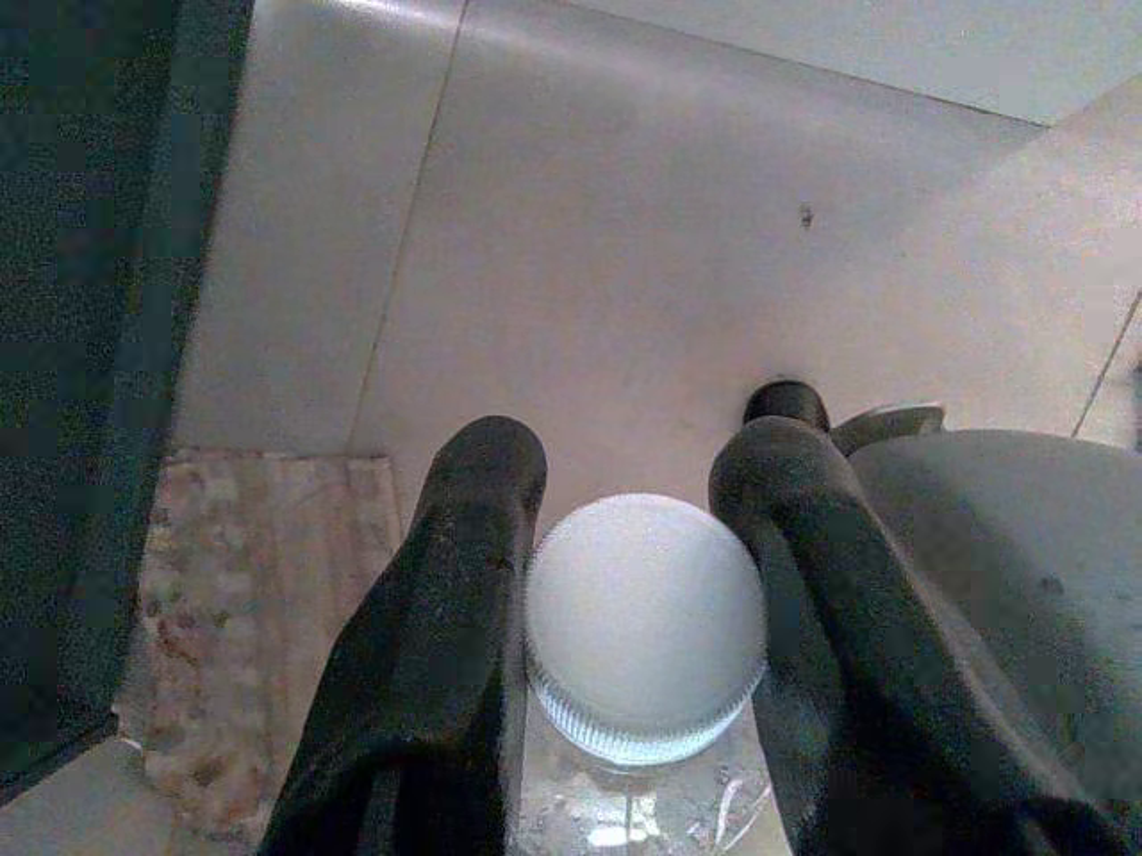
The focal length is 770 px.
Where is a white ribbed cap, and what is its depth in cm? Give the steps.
Pixel: (646, 625)
Opposite edges: (635, 495), (656, 765)
Size in the image = √((656 − 635)² + (765 − 495)²) = 271 px
Physical size ≈ 2.8 cm
Distance = focal length × physical size ÷ size in the image = 770 × 2.8 ÷ 271 = 8.0 cm
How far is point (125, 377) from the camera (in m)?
0.685
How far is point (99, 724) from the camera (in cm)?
72.0
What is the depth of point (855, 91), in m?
0.582
